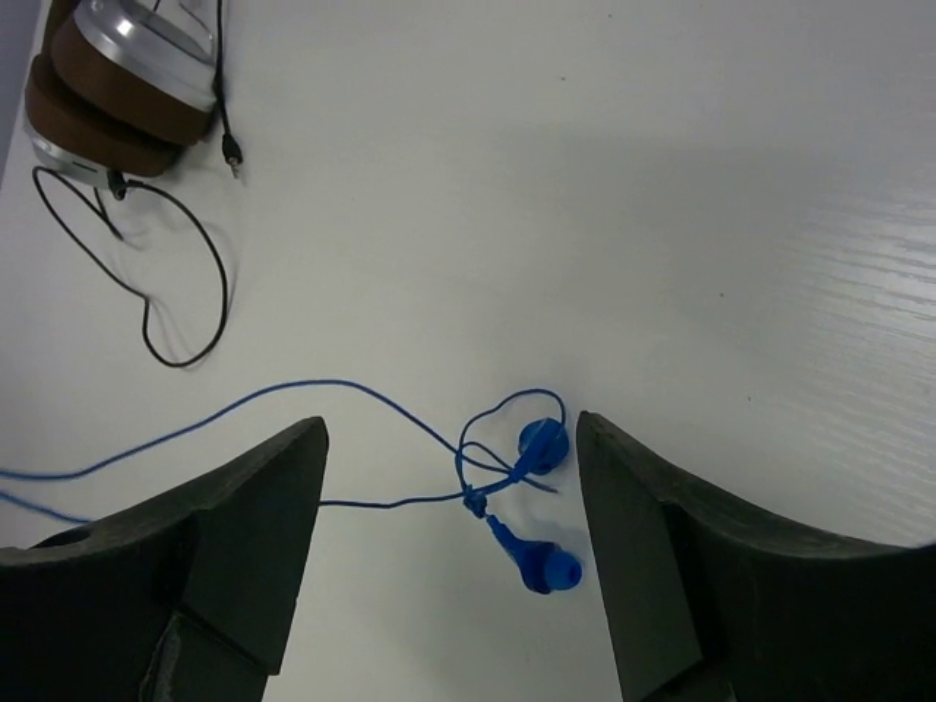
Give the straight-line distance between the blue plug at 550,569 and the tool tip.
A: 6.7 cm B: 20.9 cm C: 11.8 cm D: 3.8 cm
A
